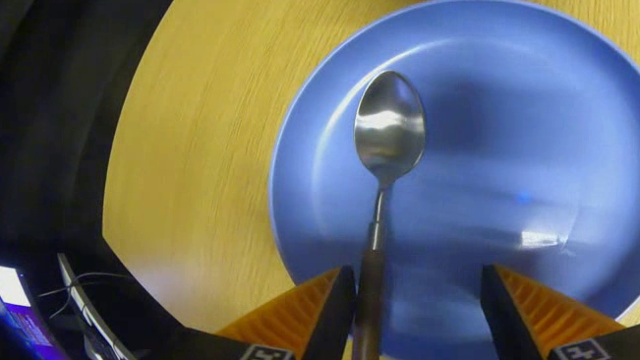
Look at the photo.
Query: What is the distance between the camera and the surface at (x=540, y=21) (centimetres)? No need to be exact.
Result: 11
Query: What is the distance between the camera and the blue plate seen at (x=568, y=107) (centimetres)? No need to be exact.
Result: 12
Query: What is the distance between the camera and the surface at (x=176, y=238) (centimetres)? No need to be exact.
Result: 29
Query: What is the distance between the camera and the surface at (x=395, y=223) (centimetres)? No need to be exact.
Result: 16
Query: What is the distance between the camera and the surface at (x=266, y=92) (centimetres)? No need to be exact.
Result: 23
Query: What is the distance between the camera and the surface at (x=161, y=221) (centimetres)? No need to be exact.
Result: 31
